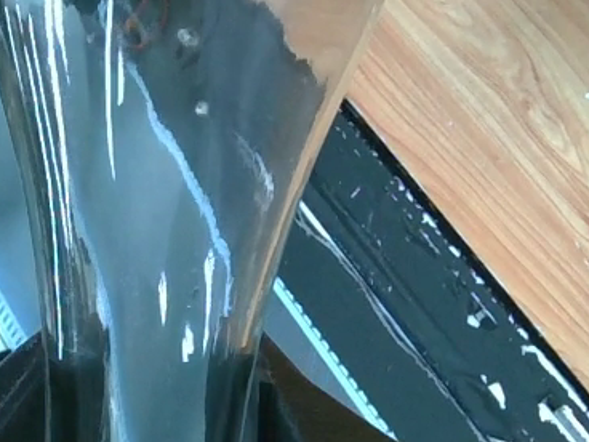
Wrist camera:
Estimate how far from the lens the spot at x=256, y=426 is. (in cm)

Approx. 10.1 cm.

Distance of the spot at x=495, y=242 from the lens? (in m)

Approx. 0.404 m.

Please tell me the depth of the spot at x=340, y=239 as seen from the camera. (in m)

Approx. 0.462 m.

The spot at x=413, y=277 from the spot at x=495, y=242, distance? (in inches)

Approx. 2.2 in.

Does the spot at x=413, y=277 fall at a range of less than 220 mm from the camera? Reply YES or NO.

NO.

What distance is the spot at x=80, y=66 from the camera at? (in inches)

Approx. 3.3 in.

